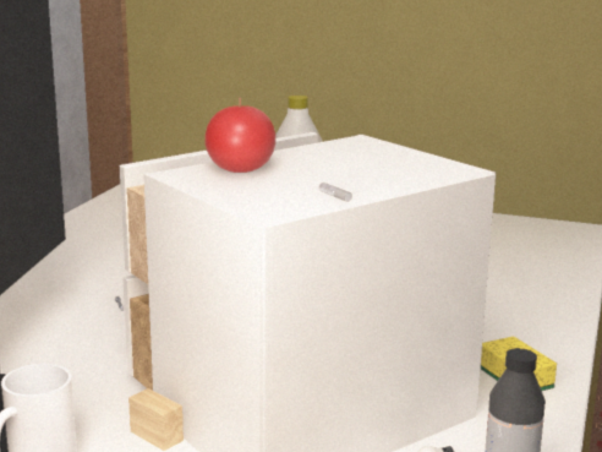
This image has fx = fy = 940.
I'd like the distance from the camera to the spot at pixel <501, 342>.
127 cm
How far off is the bottle at pixel <514, 431> from whoever took this picture?
96 cm
What's the straight distance from the bottle at pixel <514, 431> over to the spot at pixel <574, 421>?
22 cm
Estimate the camera's range to the spot at pixel <137, 289>.
118 cm
Need depth of the block at pixel <156, 419> from the camera.
106 cm
please estimate depth for the spot at pixel <129, 311>
118 cm
depth from camera for the spot at pixel <94, 392>
119 cm
The spot at pixel <574, 421> is less than 300 cm from camera, true? (yes/no)
yes
